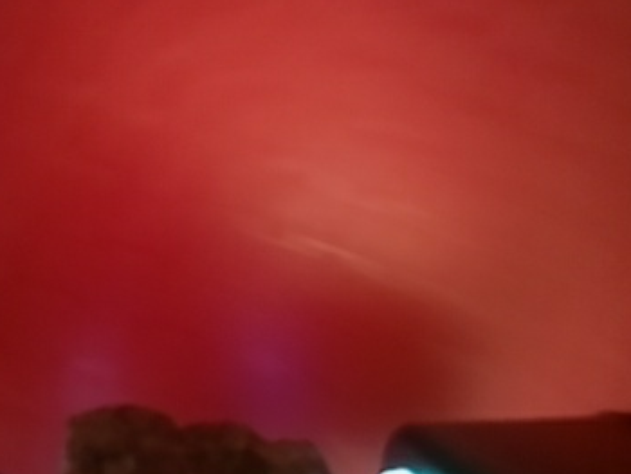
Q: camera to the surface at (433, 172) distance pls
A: ~98 mm
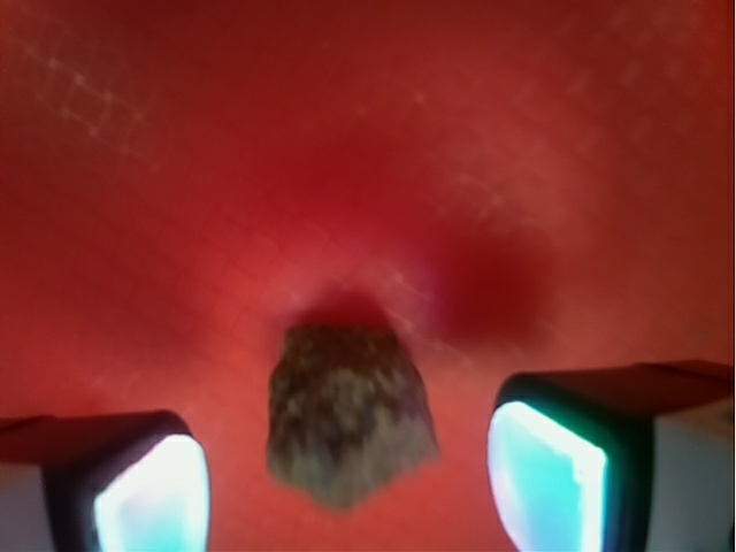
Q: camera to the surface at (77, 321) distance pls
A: ~89 mm
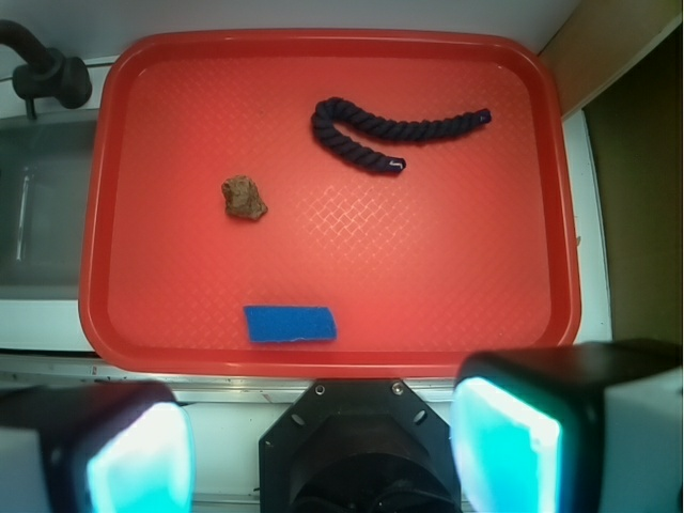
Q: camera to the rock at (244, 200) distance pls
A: ~267 mm
